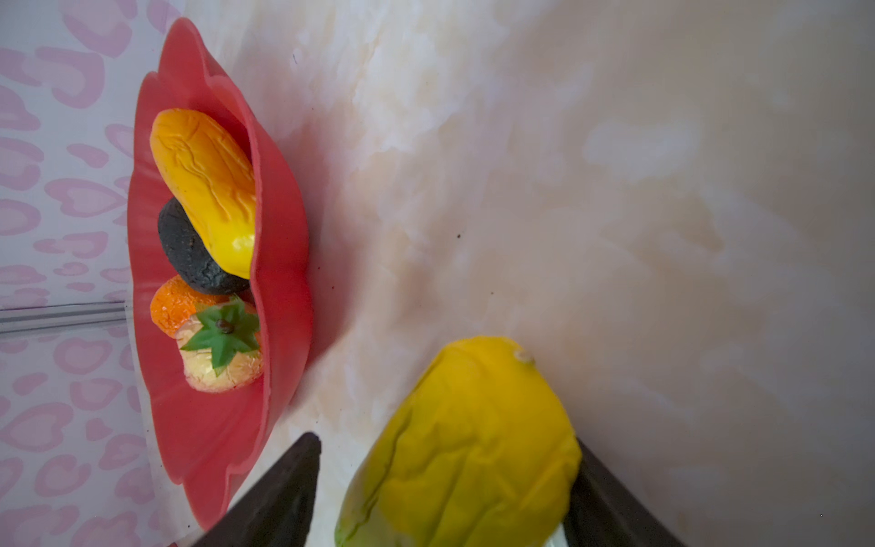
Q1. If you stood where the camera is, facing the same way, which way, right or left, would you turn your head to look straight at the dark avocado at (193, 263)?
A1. Left.

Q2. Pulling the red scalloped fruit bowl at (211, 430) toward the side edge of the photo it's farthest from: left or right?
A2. Right.

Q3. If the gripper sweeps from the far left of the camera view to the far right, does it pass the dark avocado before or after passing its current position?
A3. Before.

